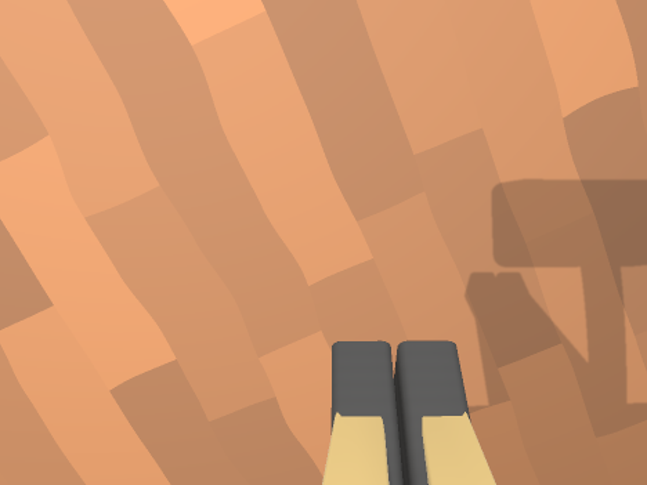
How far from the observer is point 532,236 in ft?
0.861

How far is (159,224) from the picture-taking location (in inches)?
10.04

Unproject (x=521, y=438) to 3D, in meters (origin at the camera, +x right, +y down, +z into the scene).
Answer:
(0.096, 0.095, 0.290)

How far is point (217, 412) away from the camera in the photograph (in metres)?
0.280

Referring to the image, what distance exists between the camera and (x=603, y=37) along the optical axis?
0.790 ft

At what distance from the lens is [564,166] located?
10.01 inches

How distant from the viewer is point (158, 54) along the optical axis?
23.7 centimetres

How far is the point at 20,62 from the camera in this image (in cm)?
23.6

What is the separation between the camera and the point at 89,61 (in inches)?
9.32

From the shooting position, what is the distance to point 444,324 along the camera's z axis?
27.2 cm

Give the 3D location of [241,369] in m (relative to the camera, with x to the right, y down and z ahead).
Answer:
(-0.037, 0.057, 0.274)
